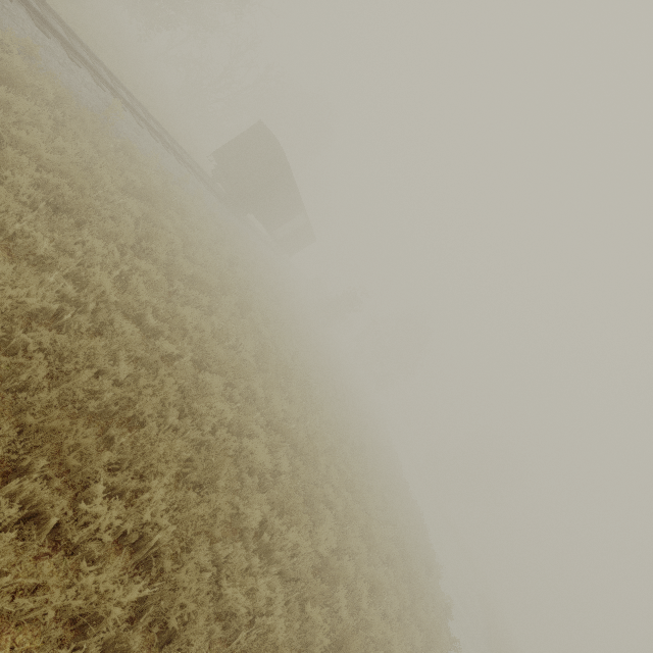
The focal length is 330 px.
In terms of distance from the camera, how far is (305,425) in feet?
38.3

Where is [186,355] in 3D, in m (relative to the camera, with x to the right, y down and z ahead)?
(-2.92, 0.61, 6.80)

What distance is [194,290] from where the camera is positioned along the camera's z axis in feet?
29.7

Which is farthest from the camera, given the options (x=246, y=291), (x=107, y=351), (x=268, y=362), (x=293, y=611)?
(x=246, y=291)

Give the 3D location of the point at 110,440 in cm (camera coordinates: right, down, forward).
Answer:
(-282, 149, 427)

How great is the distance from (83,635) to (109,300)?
13.5 ft

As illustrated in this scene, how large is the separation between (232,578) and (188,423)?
7.78 ft

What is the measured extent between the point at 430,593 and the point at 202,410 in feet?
43.6

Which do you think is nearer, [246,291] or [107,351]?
[107,351]

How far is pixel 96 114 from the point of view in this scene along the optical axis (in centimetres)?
932

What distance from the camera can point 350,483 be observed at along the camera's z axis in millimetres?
12305

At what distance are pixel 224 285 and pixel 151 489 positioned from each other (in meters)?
8.73

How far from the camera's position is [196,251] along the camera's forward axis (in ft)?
36.9

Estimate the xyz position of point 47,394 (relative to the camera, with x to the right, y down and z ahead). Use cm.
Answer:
(-317, 77, 370)

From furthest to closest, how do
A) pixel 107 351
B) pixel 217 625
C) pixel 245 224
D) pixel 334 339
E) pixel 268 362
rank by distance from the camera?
1. pixel 334 339
2. pixel 245 224
3. pixel 268 362
4. pixel 107 351
5. pixel 217 625

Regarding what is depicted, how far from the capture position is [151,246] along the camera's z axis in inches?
301

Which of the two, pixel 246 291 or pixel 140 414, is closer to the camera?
pixel 140 414

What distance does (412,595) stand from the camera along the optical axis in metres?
11.7

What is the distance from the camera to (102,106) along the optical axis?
1019cm

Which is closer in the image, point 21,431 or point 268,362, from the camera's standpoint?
point 21,431
